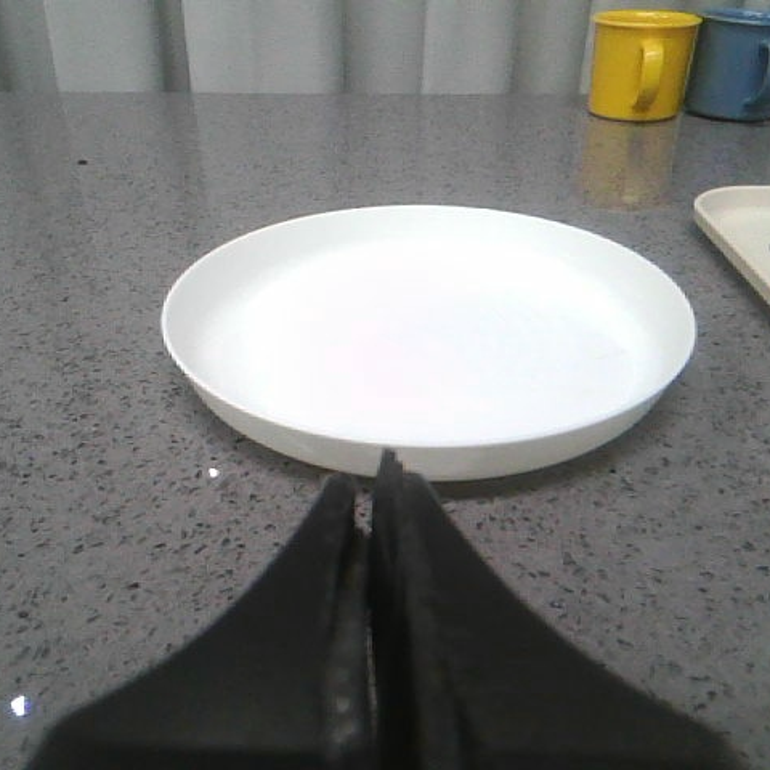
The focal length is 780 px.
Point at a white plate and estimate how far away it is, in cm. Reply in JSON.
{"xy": [429, 337], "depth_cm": 29.2}
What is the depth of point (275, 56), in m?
0.658
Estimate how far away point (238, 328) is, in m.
0.293
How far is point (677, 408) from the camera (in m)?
0.250
